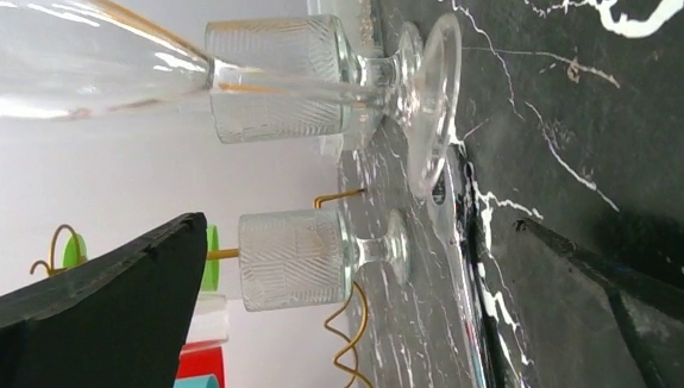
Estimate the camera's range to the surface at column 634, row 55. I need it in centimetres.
That's 10.9 cm.
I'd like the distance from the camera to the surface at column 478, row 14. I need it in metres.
About 0.194 m from the camera.
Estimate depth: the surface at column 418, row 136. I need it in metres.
Approximately 0.294 m.
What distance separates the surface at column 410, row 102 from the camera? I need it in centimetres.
30.1 cm.
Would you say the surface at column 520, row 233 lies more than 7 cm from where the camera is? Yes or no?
Yes.
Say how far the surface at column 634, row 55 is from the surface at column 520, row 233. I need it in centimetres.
It's about 5.5 cm.
